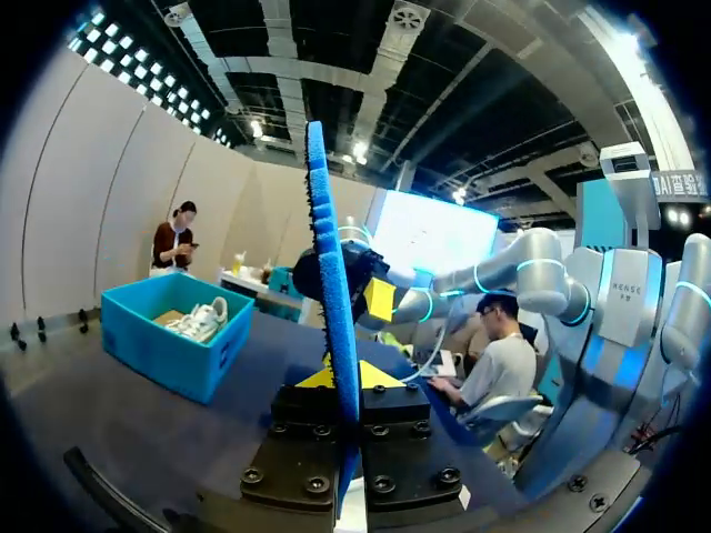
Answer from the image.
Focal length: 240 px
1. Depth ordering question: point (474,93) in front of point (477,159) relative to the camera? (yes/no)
Yes
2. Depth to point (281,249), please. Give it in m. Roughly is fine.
2.4 m
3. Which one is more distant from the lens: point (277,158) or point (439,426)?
Point (277,158)
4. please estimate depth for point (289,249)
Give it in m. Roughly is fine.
2.4 m
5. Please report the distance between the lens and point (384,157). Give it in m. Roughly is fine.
5.6 m
